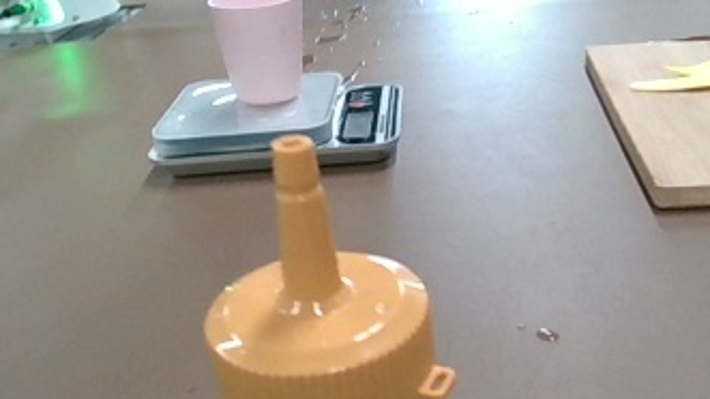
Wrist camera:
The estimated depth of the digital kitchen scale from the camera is 659 millimeters.
